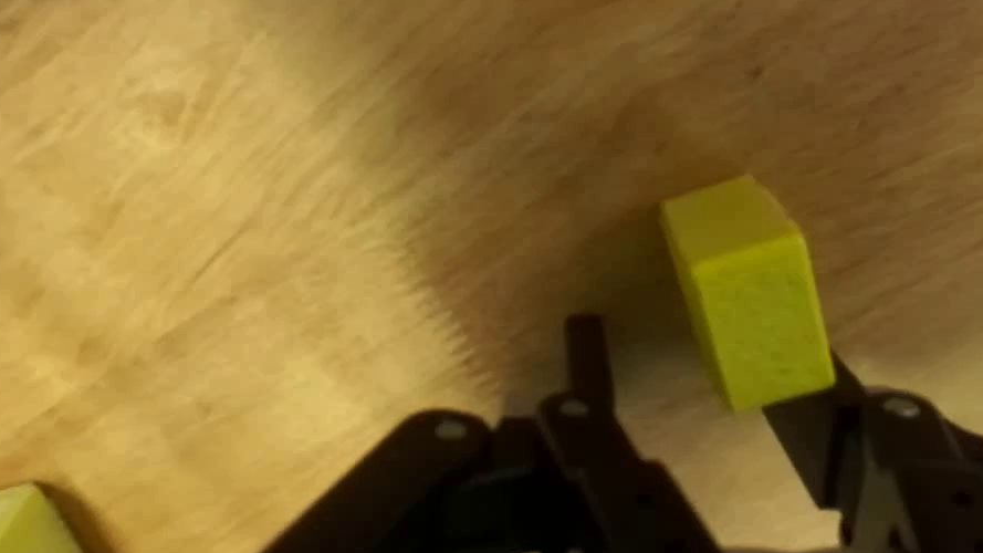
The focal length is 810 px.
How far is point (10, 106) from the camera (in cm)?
15.0
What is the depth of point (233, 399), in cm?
17.5
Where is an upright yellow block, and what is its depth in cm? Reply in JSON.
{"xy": [765, 315], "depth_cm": 12.7}
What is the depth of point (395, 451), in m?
0.113
